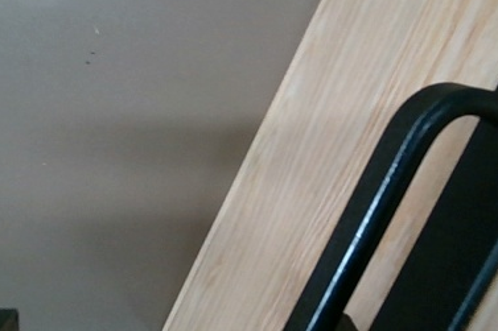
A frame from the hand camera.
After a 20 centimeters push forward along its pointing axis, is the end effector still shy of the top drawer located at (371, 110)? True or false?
false
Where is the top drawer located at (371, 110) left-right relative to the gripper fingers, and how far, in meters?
It's 0.091 meters right.
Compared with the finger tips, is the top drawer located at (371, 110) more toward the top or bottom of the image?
The top drawer located at (371, 110) is closer to the top edge than the finger tips.
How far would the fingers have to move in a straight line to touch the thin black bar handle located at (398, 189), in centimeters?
Roughly 8.2 centimeters.
